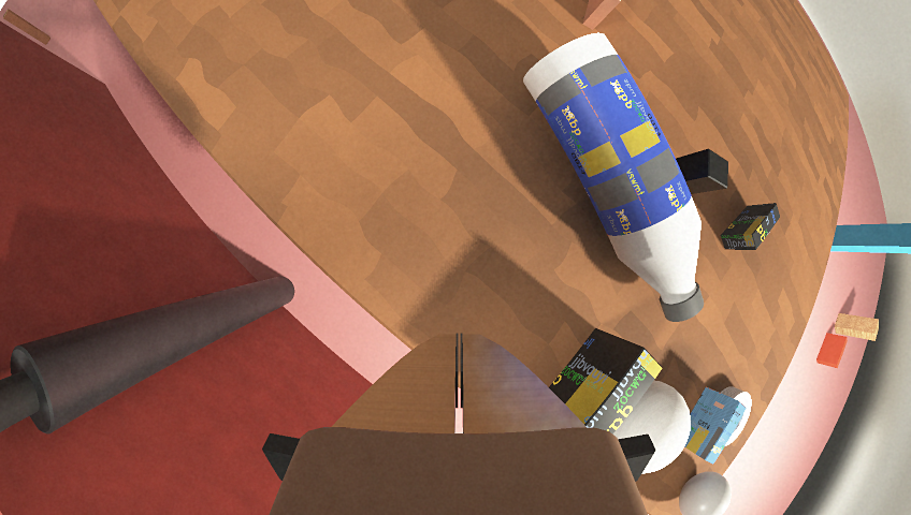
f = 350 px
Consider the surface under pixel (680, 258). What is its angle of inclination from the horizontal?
33 degrees
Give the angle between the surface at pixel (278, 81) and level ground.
0 degrees
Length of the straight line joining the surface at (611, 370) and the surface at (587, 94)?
15.1cm
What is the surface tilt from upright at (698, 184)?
1 degree
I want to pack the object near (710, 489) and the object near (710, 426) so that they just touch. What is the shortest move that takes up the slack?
4.2cm
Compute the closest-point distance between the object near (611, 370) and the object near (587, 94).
3.3cm
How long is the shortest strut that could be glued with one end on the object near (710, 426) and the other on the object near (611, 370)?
12.8cm
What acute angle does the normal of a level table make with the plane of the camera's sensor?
81 degrees
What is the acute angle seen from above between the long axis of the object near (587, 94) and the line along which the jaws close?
60 degrees
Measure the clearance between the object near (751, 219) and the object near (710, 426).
12.5cm
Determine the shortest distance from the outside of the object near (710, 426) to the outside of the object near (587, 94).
11.2cm
